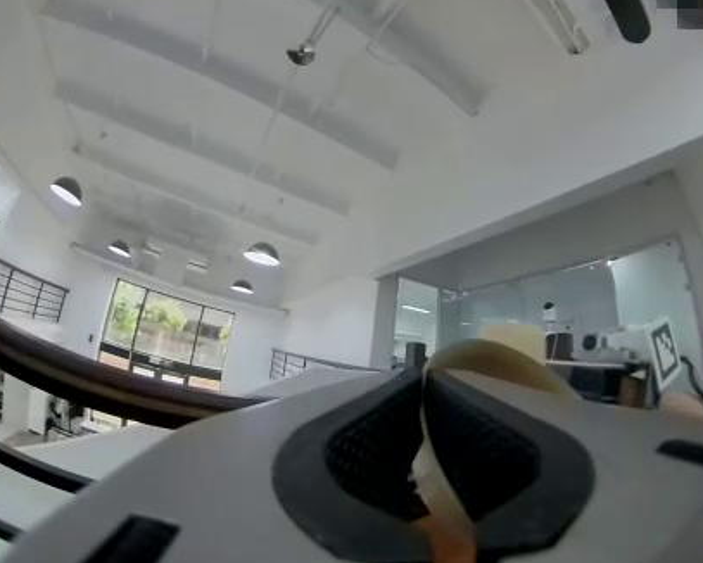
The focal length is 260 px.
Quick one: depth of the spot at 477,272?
~4.36 m.

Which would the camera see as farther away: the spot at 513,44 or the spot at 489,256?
The spot at 489,256.

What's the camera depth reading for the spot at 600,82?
~1.02 m.

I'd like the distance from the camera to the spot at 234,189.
~4.83 m.

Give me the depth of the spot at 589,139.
~1.13 m.

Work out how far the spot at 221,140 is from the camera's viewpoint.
~3.81 m.

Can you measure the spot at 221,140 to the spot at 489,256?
~4.95 m.

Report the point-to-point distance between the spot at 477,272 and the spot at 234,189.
~4.86 m.

